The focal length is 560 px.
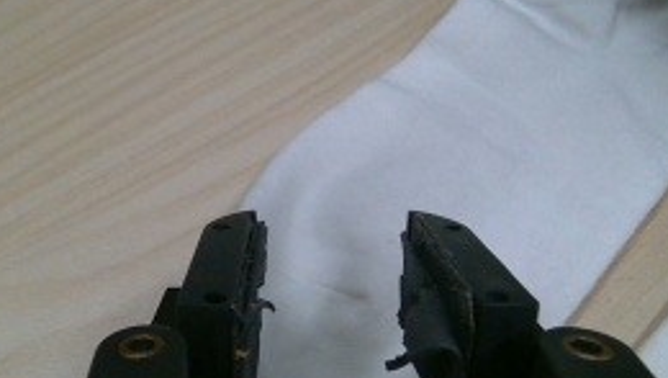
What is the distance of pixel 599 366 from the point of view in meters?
0.07

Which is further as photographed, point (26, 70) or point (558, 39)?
point (558, 39)

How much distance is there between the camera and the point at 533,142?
0.17 meters

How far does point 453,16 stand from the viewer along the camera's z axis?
0.632 ft

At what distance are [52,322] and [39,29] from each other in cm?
10.1

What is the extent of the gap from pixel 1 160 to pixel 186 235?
5.7 cm

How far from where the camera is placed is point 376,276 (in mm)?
123

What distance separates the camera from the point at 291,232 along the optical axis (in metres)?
0.14

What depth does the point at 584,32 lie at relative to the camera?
0.20 metres

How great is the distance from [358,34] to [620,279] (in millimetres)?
105

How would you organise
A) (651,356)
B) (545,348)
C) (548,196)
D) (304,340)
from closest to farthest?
(545,348) → (304,340) → (651,356) → (548,196)

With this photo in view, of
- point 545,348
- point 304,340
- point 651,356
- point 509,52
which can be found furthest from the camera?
point 509,52

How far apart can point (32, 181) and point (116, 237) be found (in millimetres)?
30

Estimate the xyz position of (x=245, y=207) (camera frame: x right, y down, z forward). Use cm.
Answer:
(-2.3, 0.5, 14.2)

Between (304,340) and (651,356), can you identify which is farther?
(651,356)

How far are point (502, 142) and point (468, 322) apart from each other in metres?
0.10

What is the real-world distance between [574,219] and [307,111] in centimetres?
7.8

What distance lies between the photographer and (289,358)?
0.10m

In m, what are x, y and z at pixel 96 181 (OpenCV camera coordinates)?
(-0.063, -0.002, 0.143)

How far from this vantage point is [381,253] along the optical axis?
0.13 m

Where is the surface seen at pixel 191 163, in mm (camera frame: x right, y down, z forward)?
(-39, -7, 150)

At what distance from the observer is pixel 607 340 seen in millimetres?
72

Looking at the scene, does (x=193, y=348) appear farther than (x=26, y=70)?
No
